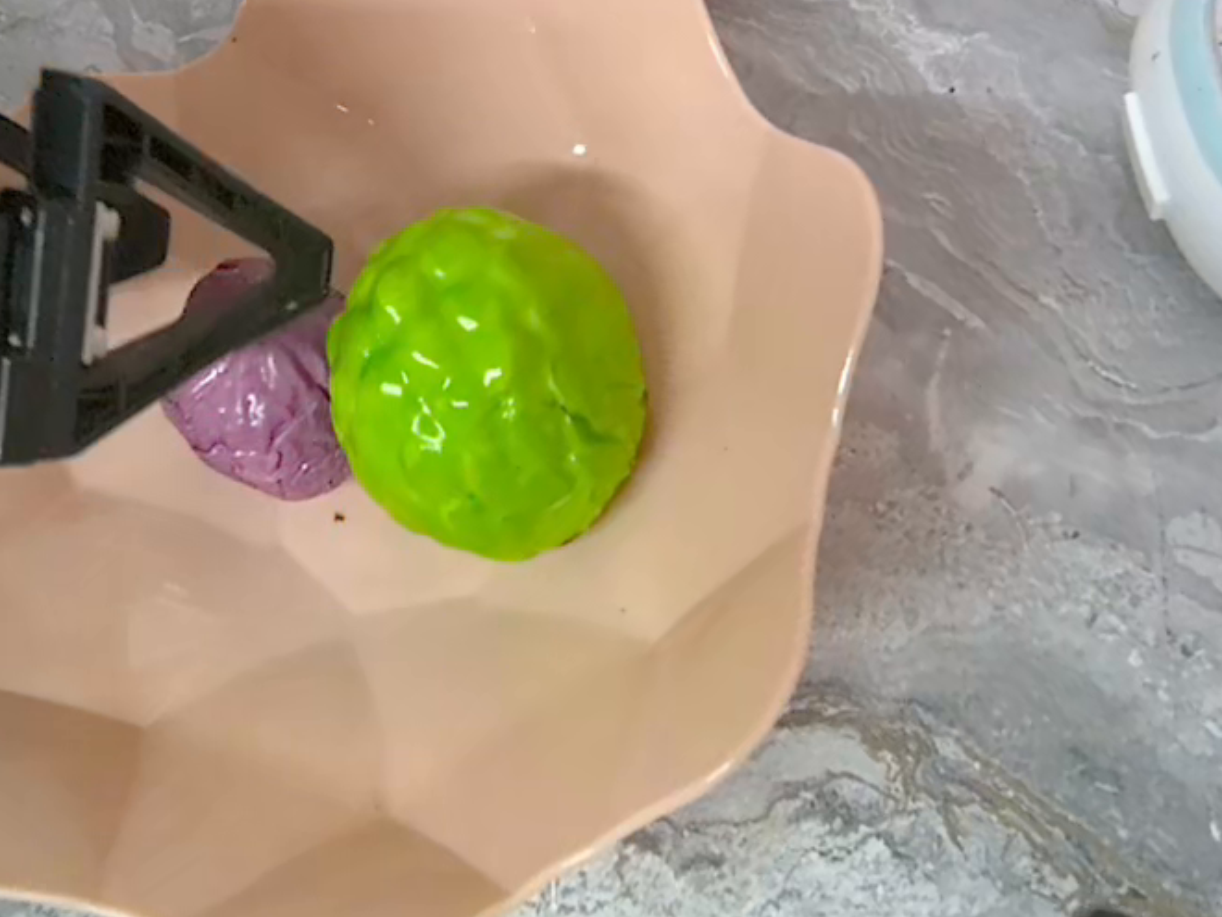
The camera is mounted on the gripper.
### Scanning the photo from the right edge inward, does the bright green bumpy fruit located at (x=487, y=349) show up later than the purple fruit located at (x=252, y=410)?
no

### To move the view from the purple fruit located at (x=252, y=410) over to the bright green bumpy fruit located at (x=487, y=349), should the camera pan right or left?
right

